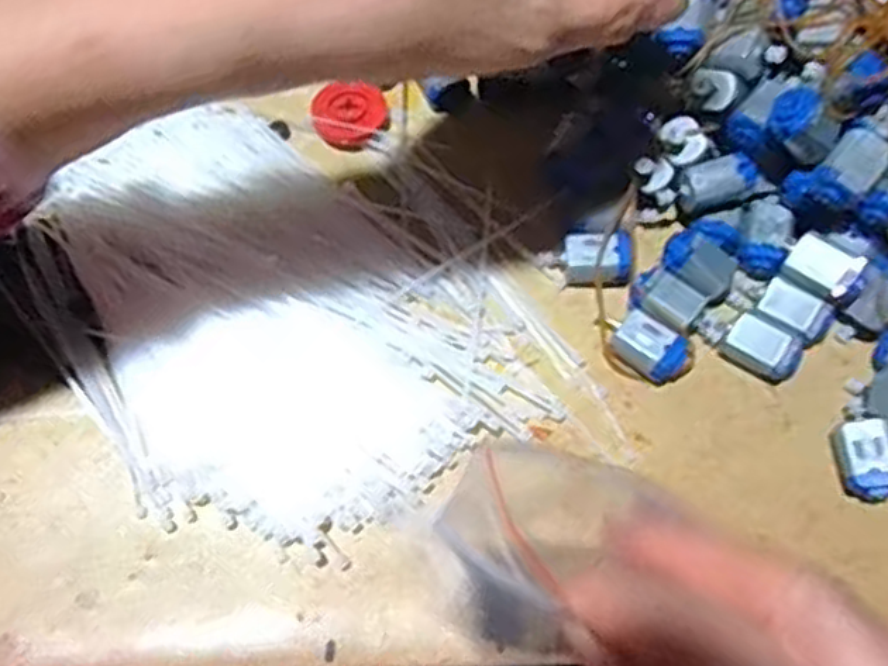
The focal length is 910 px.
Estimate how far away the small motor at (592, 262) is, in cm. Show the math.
Edges: (552, 264), (634, 264)
Physical span ≈ 3.3 cm
Span in the image = 634 - 552 = 82 px
Distance from the camera = focal length · physical span / span in the image = 910 · 3.3 / 82 = 36.6 cm
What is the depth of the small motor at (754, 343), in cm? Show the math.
Edges: (727, 330), (797, 368)
Physical span ≈ 3.1 cm
Span in the image = √((797 - 727)² + (368 - 330)²) = 80 px
Distance from the camera = focal length · physical span / span in the image = 910 · 3.1 / 80 = 35.3 cm
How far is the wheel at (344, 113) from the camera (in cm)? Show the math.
Edges: (310, 117), (389, 117)
Physical span ≈ 3.4 cm
Span in the image = 389 - 310 = 79 px
Distance from the camera = focal length · physical span / span in the image = 910 · 3.4 / 79 = 39.2 cm
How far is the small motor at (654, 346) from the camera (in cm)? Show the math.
Edges: (614, 328), (686, 371)
Physical span ≈ 3.2 cm
Span in the image = √((686 - 614)² + (371 - 328)²) = 84 px
Distance from the camera = focal length · physical span / span in the image = 910 · 3.2 / 84 = 34.7 cm
